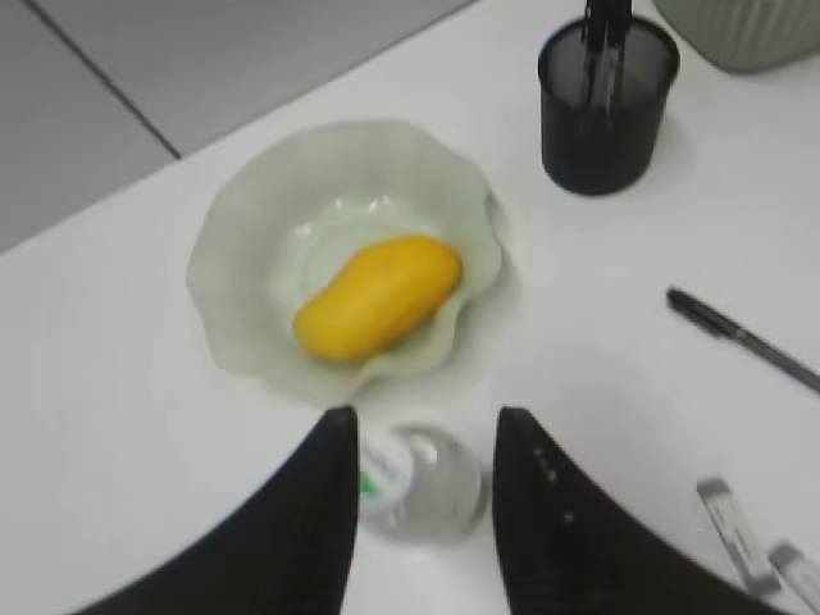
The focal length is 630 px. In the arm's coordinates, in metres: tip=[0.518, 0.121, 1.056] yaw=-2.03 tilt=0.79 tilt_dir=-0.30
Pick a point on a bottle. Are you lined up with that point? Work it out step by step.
Bottle: pixel (423, 479)
Where the gripper would land if lowered straight down: (492, 525)
Error right in the picture ≈ -0.019 m
Error up in the picture ≈ 0.009 m
Picture right, in the arm's axes = (cos(yaw), sin(yaw)) = (cos(-2.03), sin(-2.03)) = (-0.443, -0.896)
Picture up, in the arm's axes = (-sin(yaw), cos(yaw)) = (0.896, -0.443)
Move = error right × picture right + error up × picture up = -0.019 × (-0.443, -0.896) + 0.009 × (0.896, -0.443) = (0.016, 0.013) m
New position = tip + move = (0.518, 0.121) + (0.016, 0.013) = (0.534, 0.134) m
Length of the move = √(0.016² + 0.013²) = 0.021 m
Lined up (within 0.02 m)? 0.021 ≥ 0.02, so no
